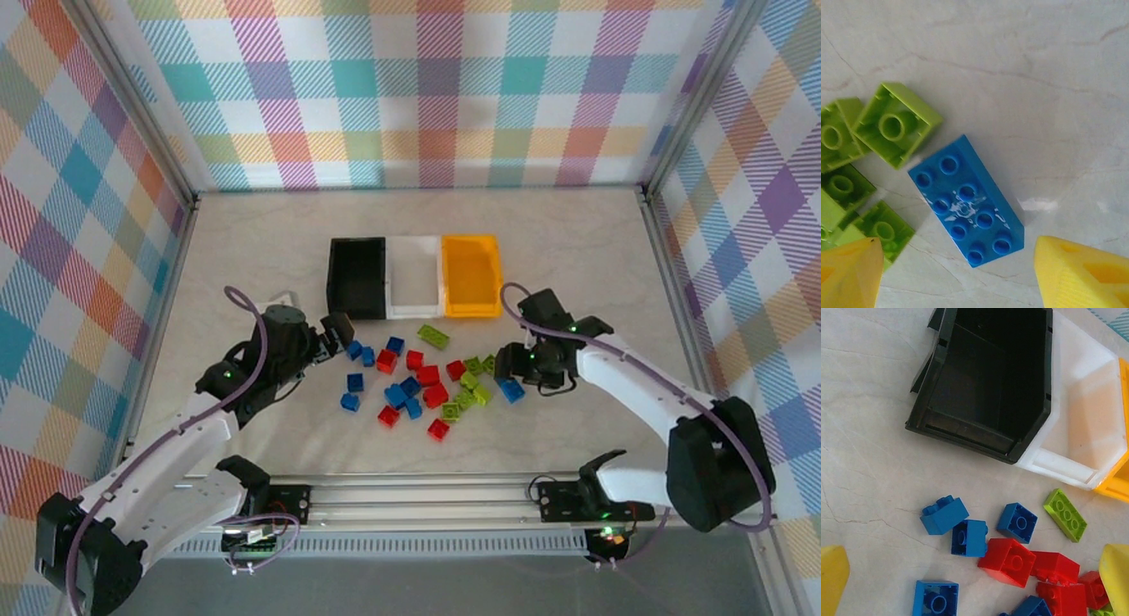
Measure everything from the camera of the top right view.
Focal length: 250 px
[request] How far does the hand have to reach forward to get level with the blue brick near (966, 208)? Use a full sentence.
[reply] Only counting the approach direction, the blue brick near (966, 208) is forward of the fingertip plane by 3.4 cm.
